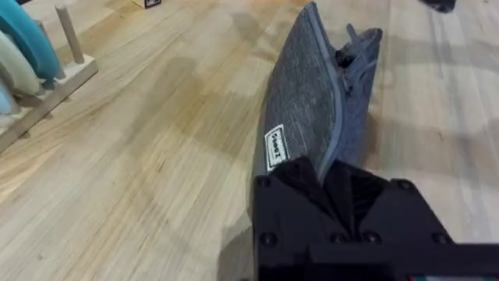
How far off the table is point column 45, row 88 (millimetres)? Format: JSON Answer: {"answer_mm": 17}
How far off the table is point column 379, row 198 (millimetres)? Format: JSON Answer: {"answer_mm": 138}
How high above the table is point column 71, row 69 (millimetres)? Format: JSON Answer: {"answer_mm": 16}
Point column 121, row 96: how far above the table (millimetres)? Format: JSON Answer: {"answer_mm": 0}
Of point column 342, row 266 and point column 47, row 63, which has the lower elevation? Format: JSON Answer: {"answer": "point column 47, row 63"}
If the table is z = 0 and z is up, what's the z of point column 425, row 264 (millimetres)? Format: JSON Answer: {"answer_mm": 155}
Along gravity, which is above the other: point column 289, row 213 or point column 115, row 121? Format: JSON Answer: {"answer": "point column 289, row 213"}
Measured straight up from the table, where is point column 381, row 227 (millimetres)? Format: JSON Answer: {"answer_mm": 144}
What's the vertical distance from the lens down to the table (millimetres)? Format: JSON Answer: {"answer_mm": 218}
